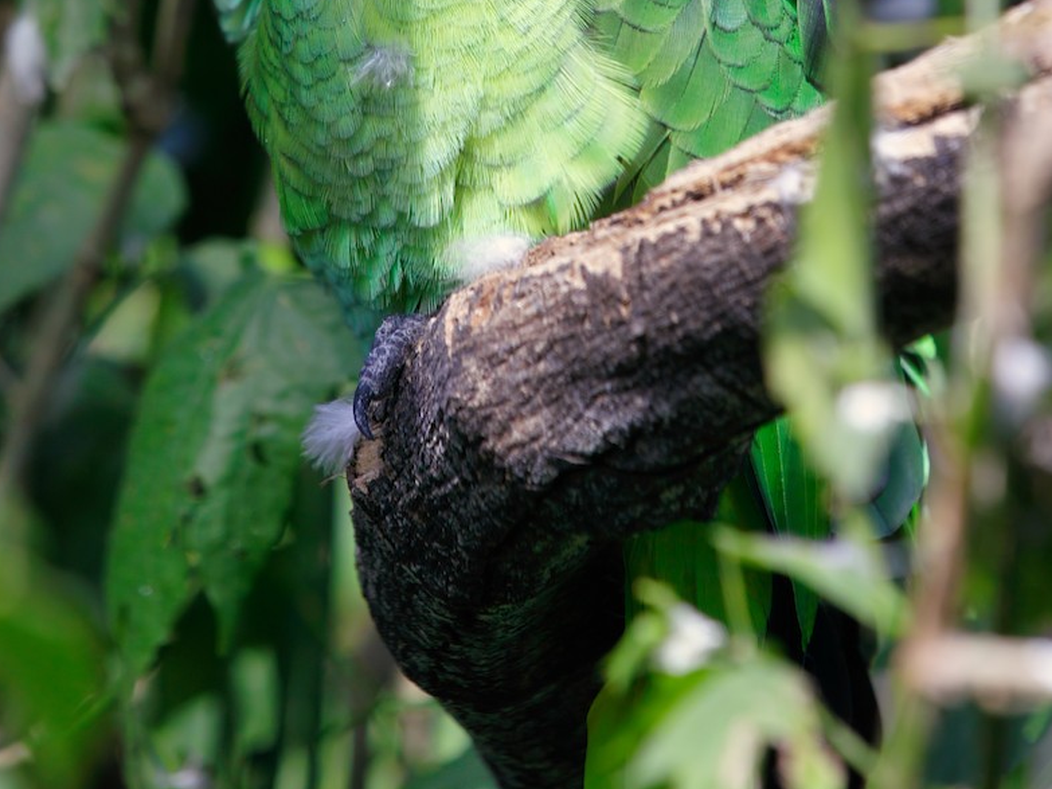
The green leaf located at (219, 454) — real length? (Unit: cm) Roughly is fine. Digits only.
12
